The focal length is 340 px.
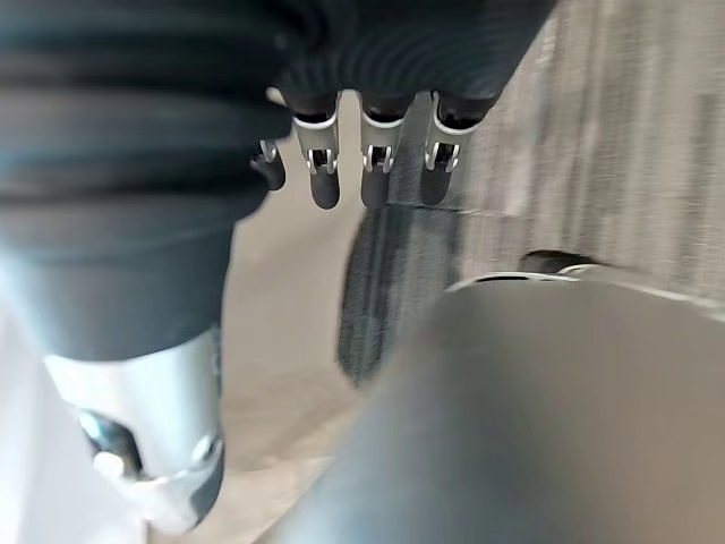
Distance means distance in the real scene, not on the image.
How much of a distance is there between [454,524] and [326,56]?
0.110 m

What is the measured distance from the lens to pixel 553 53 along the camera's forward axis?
47.2 centimetres

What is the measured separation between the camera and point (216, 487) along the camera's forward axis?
0.083 metres

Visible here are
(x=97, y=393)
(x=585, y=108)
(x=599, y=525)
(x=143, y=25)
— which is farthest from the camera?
(x=585, y=108)

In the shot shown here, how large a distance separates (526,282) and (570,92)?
1.386 ft

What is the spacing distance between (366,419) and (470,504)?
0.136ft

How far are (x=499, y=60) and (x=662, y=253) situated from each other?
493 mm

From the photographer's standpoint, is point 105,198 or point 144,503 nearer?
point 105,198

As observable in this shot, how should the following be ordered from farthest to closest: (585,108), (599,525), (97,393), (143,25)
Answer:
(585,108)
(599,525)
(97,393)
(143,25)

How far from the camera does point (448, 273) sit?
1.741 feet

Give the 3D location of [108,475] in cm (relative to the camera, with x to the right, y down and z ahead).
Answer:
(-4.9, 3.8, 6.8)

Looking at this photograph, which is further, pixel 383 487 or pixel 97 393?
pixel 383 487

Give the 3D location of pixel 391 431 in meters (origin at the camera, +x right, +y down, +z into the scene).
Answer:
(0.013, 0.048, 0.113)

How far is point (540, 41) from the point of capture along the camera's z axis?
479 mm

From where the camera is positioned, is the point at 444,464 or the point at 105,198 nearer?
the point at 105,198

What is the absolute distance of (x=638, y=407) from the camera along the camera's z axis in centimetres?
12.3

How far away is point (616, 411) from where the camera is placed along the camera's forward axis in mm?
122

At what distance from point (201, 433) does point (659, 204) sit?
552mm

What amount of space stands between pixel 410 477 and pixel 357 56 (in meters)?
0.105

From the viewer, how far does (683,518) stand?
9.1cm

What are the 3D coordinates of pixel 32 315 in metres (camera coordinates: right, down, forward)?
(-0.051, 0.005, 0.053)

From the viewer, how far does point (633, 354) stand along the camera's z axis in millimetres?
147

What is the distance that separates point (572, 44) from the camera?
46.1 centimetres
